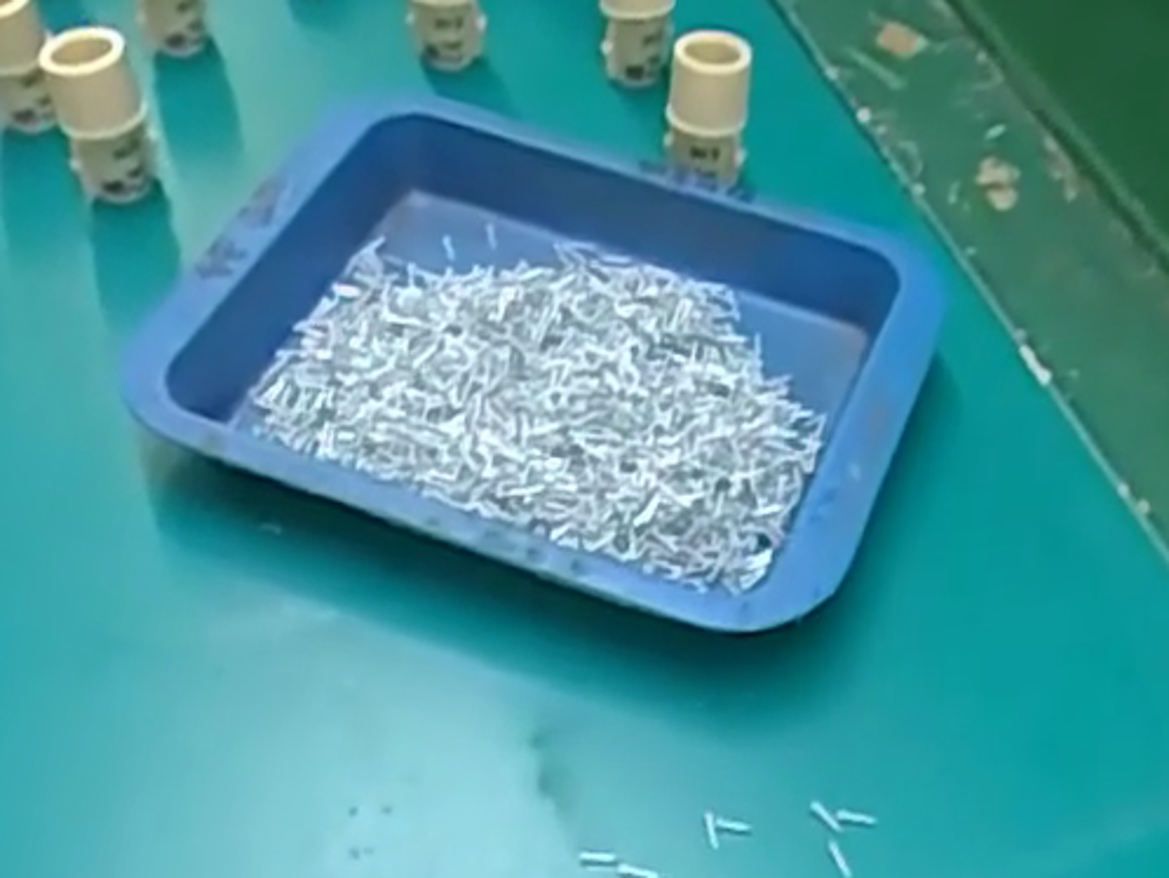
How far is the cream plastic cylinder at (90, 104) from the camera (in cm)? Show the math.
Endpoints: (73, 27), (129, 204)
Physical size ≈ 4.6 cm
Size in pixels = sqrt((129 - 73)^2 + (204 - 27)^2) = 186 px
Focal length ≈ 1560 px
Distance from the camera = focal length * physical size / size in pixels = 1560 * 4.6 / 186 = 38.6 cm
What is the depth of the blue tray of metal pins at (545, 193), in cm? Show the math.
Endpoints: (203, 254), (888, 477)
Physical size ≈ 16.2 cm
Size in pixels = sqrt((888 - 203)^2 + (477 - 254)^2) = 720 px
Distance from the camera = focal length * physical size / size in pixels = 1560 * 16.2 / 720 = 35.1 cm
